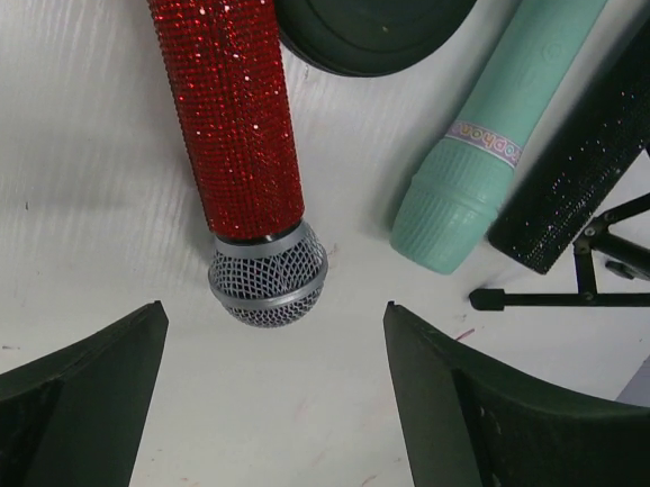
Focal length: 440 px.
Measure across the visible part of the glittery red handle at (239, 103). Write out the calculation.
Actual span ≈ 3.7 cm
Opposite edges: (178, 114), (285, 96)
Apparent span = √((285 − 178)² + (114 − 96)²) = 109 px
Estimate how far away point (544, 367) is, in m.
0.400
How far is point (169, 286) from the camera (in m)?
0.207
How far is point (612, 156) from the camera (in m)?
0.237
